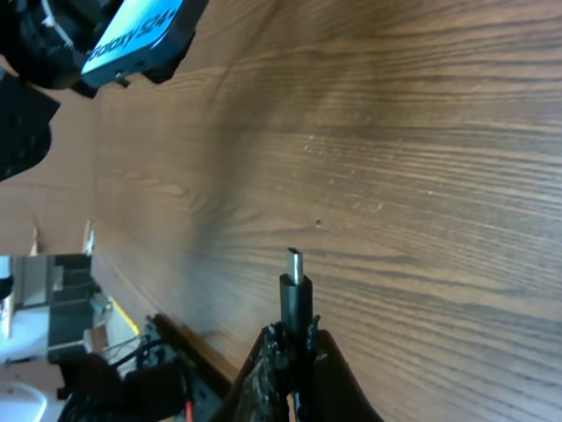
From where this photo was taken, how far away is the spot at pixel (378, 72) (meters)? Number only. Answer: 0.286
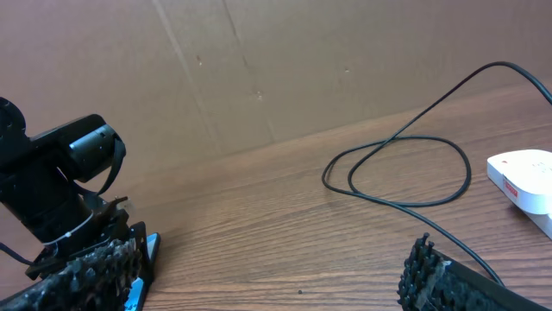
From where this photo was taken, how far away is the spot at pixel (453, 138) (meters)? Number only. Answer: 0.433
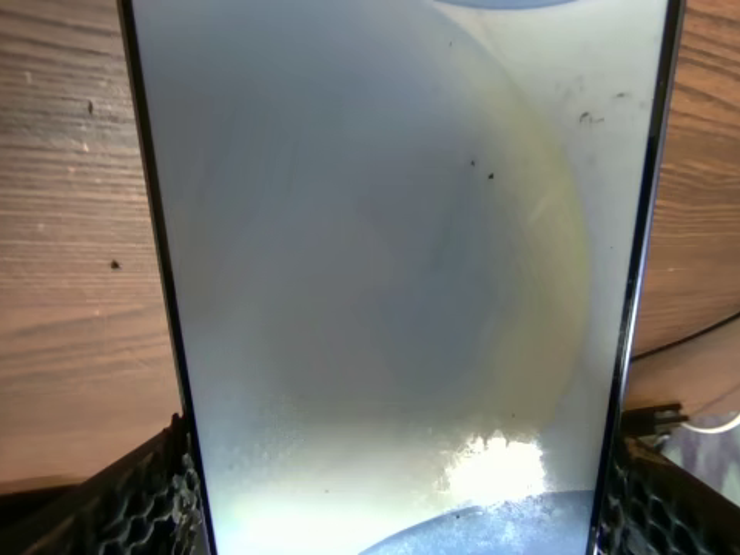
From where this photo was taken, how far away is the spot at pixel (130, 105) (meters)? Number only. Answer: 0.144
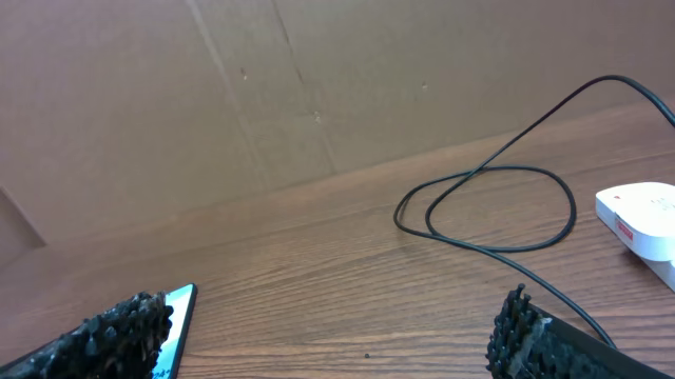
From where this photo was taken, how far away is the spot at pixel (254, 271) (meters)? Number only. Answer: 0.462
